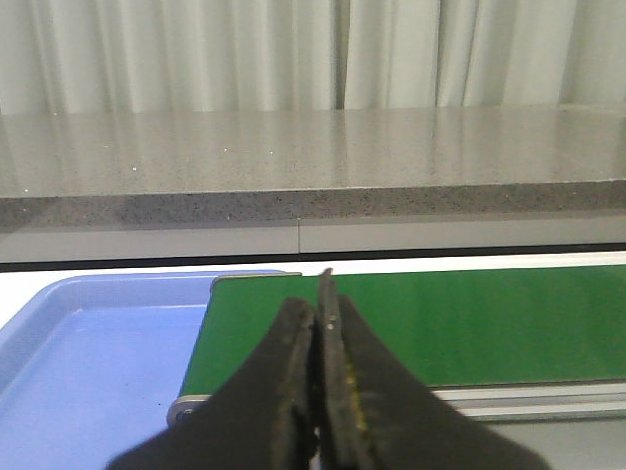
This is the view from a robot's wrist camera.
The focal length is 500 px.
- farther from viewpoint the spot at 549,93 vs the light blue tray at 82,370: The spot at 549,93
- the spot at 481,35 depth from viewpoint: 100.7 centimeters
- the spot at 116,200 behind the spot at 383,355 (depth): 49.0 centimeters
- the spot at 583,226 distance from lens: 60.3 centimeters
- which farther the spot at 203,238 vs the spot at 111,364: The spot at 203,238
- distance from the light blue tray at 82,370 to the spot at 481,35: 94.2 centimeters
